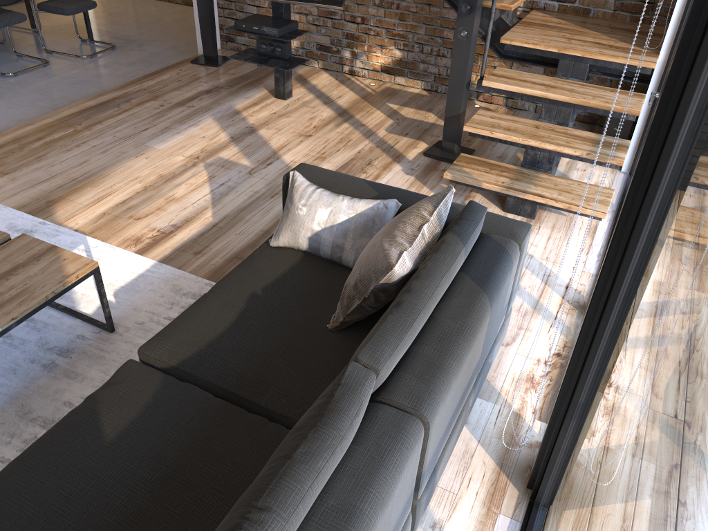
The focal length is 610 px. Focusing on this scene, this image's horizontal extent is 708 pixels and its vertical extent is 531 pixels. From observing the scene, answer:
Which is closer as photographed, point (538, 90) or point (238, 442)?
point (238, 442)

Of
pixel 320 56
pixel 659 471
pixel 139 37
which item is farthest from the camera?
pixel 139 37

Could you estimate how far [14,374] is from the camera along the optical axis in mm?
2316

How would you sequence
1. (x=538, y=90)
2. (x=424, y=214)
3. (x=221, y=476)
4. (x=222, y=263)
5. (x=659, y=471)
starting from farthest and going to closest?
(x=538, y=90) > (x=222, y=263) > (x=424, y=214) > (x=221, y=476) > (x=659, y=471)

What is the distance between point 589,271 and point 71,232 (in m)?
2.60

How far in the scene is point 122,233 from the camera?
10.3 feet

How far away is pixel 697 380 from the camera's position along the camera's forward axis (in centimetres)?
38

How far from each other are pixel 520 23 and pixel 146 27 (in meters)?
4.66

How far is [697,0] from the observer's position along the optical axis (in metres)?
1.13

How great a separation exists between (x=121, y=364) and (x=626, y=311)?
6.28 feet

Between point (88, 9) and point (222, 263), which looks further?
point (88, 9)

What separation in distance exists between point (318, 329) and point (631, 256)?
1027 mm

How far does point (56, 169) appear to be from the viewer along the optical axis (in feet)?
12.0

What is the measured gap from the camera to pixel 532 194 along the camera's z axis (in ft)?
10.7

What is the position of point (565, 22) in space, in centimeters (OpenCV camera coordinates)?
(139, -166, 403)

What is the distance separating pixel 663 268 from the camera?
748 millimetres

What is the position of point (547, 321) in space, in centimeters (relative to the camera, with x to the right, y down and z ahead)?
(85, 21, 270)

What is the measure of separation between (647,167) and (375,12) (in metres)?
4.07

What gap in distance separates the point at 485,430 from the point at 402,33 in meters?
3.63

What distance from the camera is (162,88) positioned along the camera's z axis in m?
4.81

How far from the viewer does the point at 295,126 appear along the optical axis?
4324mm

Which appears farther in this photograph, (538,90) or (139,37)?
(139,37)

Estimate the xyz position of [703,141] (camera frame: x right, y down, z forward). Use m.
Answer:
(0.44, -0.17, 0.77)
